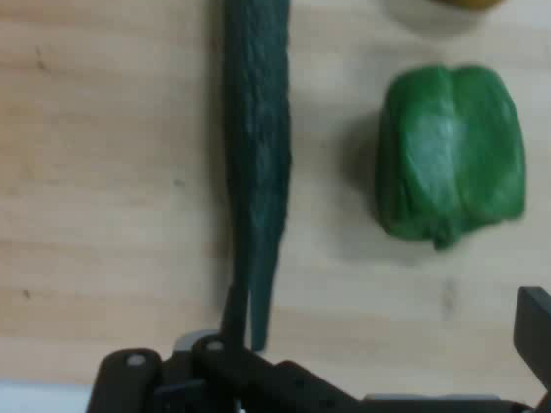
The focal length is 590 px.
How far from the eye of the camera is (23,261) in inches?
12.09

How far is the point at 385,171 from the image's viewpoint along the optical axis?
27.7cm

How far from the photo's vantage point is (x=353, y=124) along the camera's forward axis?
1.032 feet

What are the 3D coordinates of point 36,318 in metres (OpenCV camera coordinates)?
(-0.120, 0.057, 0.305)

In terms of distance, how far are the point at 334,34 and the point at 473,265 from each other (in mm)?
143

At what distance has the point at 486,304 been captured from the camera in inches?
12.11

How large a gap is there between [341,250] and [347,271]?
0.011m

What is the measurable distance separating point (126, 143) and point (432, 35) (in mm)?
173

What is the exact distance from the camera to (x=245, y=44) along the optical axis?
0.946ft

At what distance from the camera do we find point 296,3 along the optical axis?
0.323 metres

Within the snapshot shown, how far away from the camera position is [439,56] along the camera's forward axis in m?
0.319

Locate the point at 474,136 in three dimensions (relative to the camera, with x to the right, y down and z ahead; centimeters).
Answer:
(8.6, -3.0, 25.8)

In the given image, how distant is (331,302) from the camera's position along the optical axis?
30.5cm

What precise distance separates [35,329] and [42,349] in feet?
0.034

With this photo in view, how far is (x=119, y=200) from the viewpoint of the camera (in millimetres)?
311

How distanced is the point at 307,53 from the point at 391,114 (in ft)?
0.246

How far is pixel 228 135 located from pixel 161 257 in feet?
0.238

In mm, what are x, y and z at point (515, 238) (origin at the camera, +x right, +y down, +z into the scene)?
(124, 16, 310)
